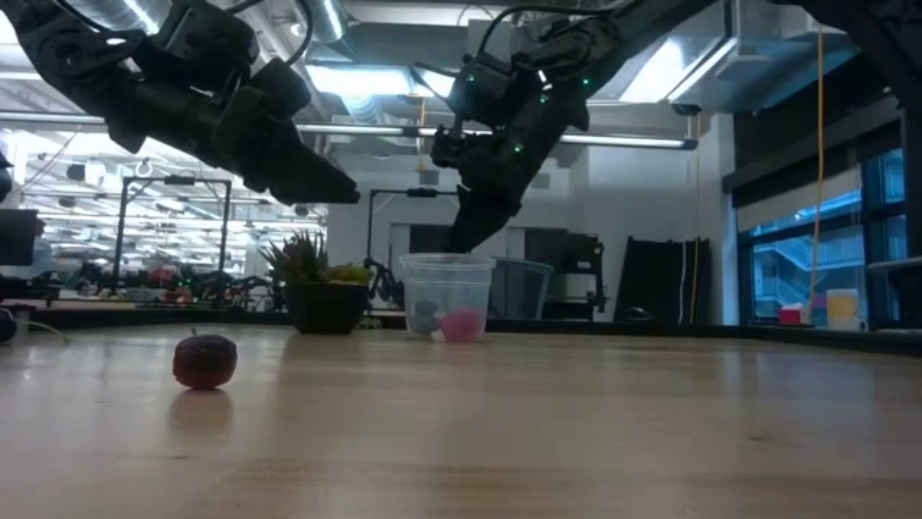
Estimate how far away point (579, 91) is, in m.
0.510
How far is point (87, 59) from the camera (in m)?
0.384
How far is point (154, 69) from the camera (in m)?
0.421
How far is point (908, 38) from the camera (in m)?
0.400
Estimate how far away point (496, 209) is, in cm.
46.6
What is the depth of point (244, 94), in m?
0.349
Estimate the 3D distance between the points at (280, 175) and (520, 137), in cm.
23.9
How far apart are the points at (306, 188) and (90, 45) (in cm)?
20.6
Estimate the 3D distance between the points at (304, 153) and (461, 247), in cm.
17.9
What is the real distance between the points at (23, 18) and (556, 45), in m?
0.469
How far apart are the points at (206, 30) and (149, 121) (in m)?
0.096
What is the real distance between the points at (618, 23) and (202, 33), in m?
0.400
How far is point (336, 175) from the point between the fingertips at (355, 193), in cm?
3.2
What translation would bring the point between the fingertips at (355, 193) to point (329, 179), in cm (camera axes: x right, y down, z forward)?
-1.6, -0.9, -2.9
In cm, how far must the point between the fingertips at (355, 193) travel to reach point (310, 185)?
4.7
